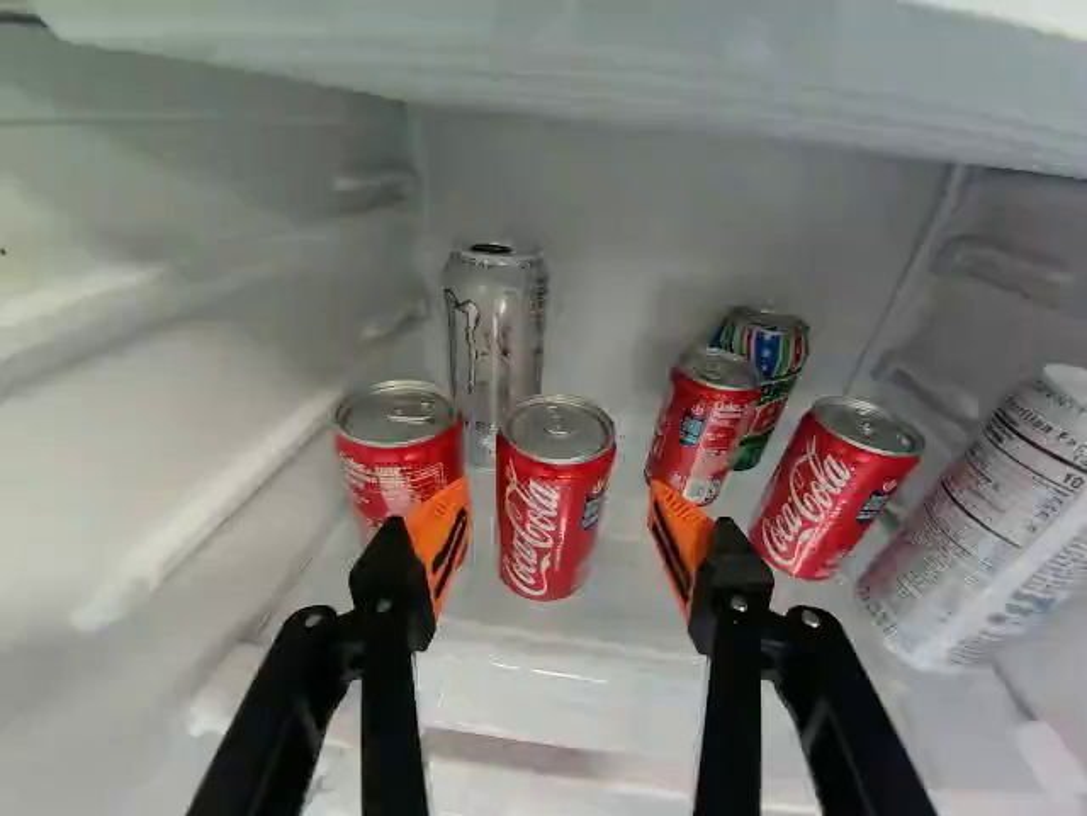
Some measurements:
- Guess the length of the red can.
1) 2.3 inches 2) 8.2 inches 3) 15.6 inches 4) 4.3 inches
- 4
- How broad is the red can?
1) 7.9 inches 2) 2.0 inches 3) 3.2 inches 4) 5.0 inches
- 2
